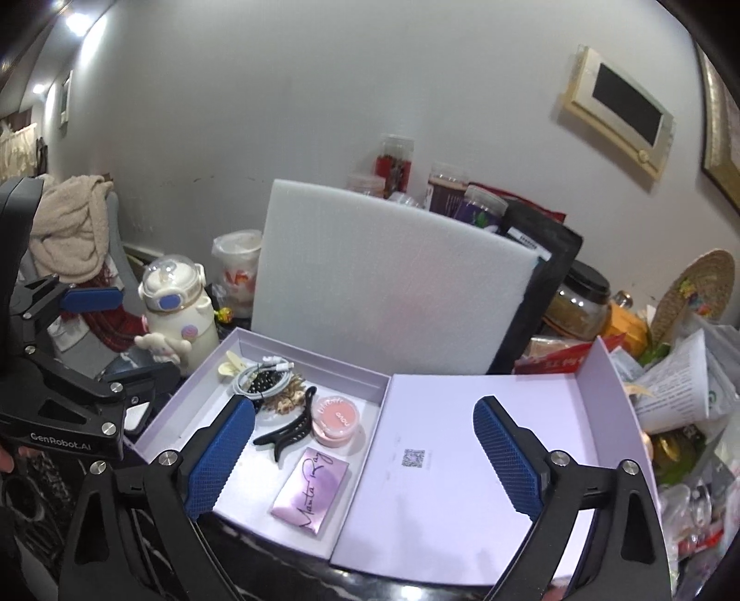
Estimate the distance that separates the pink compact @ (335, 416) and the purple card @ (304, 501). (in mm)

105 mm

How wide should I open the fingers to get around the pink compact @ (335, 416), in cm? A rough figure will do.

5 cm

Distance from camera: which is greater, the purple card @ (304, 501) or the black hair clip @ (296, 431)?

the black hair clip

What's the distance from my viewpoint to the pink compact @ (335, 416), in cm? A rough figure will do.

31 cm

